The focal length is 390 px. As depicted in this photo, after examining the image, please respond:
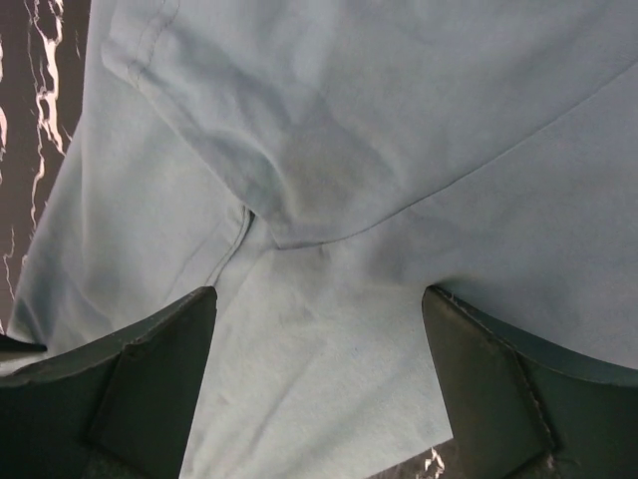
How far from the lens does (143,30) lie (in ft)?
0.565

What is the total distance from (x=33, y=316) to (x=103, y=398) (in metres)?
0.315

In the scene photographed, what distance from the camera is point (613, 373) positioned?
68 millimetres

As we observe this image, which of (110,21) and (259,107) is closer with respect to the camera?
(259,107)

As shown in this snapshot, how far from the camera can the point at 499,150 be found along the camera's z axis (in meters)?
0.126

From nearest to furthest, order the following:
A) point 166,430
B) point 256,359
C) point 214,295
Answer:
point 166,430, point 214,295, point 256,359

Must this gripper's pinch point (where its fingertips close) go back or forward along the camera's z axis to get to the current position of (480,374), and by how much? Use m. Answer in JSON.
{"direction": "back", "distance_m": 0.052}

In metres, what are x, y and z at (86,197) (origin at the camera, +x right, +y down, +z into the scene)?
(-0.143, -0.028, 0.233)

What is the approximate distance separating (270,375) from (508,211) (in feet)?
0.466

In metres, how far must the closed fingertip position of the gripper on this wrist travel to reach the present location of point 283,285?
0.037

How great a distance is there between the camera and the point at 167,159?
197 mm

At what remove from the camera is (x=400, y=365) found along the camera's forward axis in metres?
0.162

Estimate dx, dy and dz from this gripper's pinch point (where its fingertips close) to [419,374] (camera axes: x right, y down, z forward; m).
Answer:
(0.041, 0.034, 0.010)

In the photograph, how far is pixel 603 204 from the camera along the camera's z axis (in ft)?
0.386

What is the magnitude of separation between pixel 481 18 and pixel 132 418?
14.3 centimetres

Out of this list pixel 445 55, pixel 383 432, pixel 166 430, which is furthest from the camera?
pixel 383 432

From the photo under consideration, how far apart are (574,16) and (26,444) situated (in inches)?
6.17

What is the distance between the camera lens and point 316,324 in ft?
0.590

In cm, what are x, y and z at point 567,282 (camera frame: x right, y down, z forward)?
(8.1, 1.3, 12.8)

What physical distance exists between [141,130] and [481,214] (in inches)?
6.51

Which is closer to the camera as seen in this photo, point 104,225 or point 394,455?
point 394,455

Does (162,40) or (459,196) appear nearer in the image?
(459,196)

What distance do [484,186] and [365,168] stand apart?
0.042m

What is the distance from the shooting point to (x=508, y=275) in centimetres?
13.6

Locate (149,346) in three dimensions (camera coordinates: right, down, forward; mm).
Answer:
(-41, 24, 92)

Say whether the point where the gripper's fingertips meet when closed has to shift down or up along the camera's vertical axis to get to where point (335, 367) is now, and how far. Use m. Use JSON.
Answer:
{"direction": "down", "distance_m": 0.038}

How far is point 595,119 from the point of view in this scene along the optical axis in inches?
4.45
